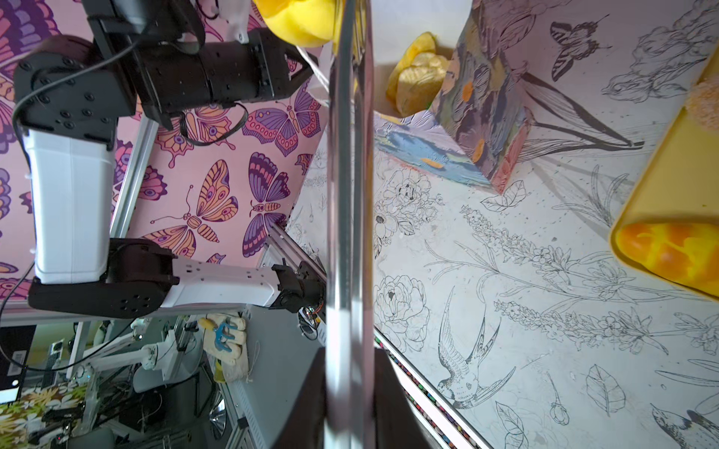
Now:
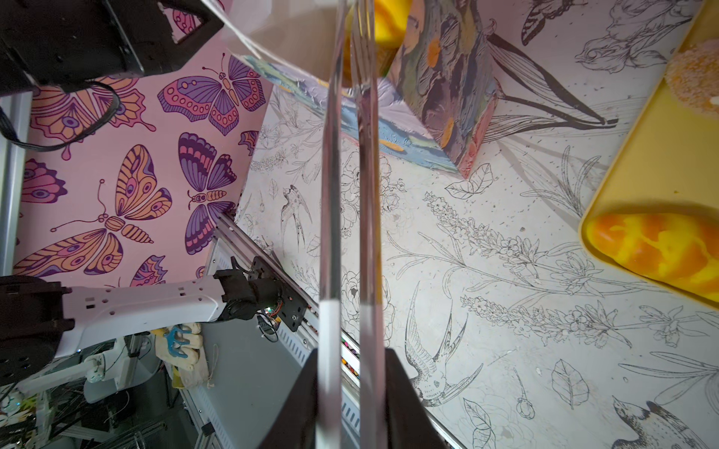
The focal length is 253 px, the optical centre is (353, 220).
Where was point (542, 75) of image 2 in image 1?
[572, 105]
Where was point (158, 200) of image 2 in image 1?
[228, 206]
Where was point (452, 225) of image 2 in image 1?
[487, 234]
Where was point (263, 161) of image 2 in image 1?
[315, 178]
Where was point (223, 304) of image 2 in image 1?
[277, 292]
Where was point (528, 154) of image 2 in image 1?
[559, 172]
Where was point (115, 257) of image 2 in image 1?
[189, 251]
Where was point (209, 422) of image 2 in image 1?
[244, 417]
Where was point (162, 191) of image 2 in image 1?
[232, 199]
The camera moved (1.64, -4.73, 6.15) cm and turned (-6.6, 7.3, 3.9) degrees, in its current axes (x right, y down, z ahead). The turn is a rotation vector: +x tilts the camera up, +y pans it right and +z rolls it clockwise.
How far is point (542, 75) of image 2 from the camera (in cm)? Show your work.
In image 1: (572, 105)
Lens distortion: small, but non-square pixels can throw off triangulation
Depth ≈ 32.4 cm
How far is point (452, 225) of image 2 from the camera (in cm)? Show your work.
In image 1: (487, 234)
Lens distortion: small
With the camera's turn undone = (487, 234) rotated by (6.6, -7.3, -3.9) degrees = (448, 197)
Shift in y = 197 - 225 = -28 px
Pixels from centre = 197 - 220 = -23 px
Depth = (focal length · move down - pixels from centre · move ahead) / shift = (253 · (-4.73) - (-23) · 6.15) / (-28) = (-1196.69 - (-141.45)) / (-28) = -1055.24 / (-28) = 37.7 cm
